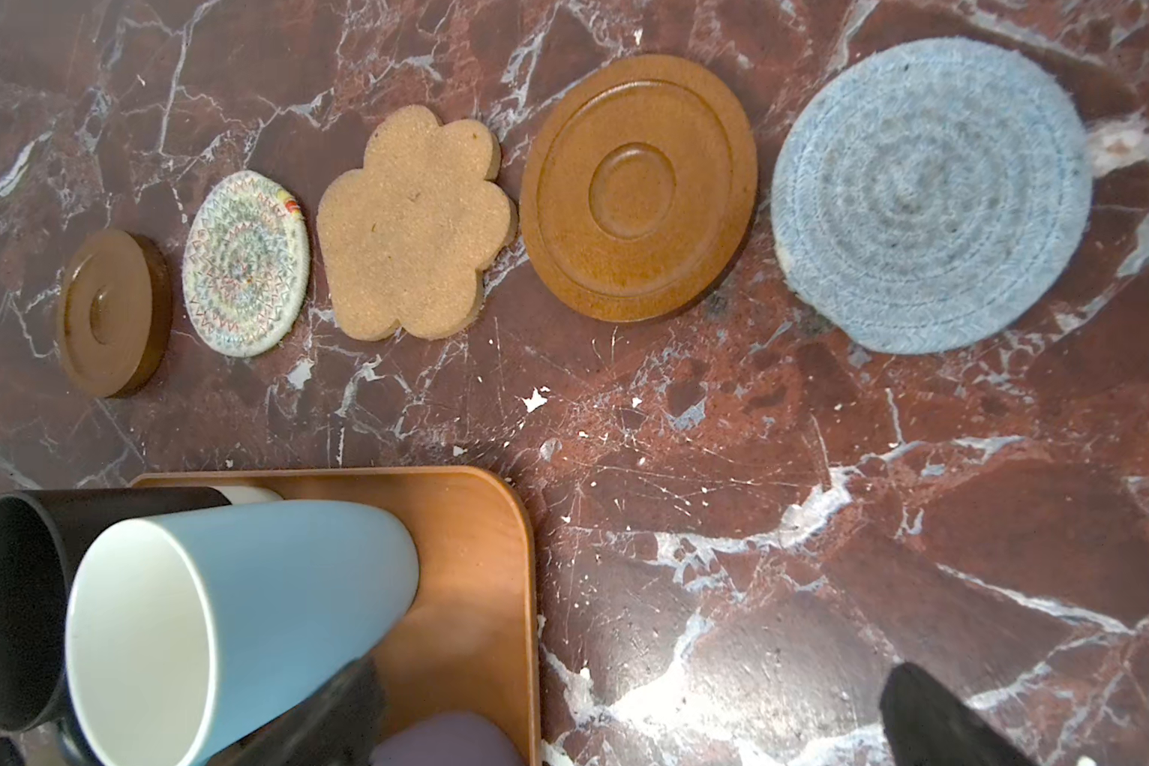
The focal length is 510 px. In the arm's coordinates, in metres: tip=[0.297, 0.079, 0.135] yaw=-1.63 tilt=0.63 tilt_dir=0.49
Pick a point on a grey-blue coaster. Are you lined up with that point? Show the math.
Grey-blue coaster: at (933, 195)
Where the gripper would land if it went straight down: (726, 540)
Error right in the picture ≈ 0.079 m
Error up in the picture ≈ 0.125 m
Picture right, in the arm's axes = (cos(yaw), sin(yaw)) = (cos(-1.63), sin(-1.63)) = (-0.059, -0.998)
Picture up, in the arm's axes = (-sin(yaw), cos(yaw)) = (0.998, -0.059)
Move = error right * picture right + error up * picture up = 0.079 * (-0.059, -0.998) + 0.125 * (0.998, -0.059) = (0.120, -0.086) m
New position = tip + move = (0.297, 0.079) + (0.120, -0.086) = (0.417, -0.007) m
Distance to move = sqrt(0.120^2 + (-0.086)^2) = 0.148 m
Lined up (within 0.02 m)? 0.148 >= 0.02, so no
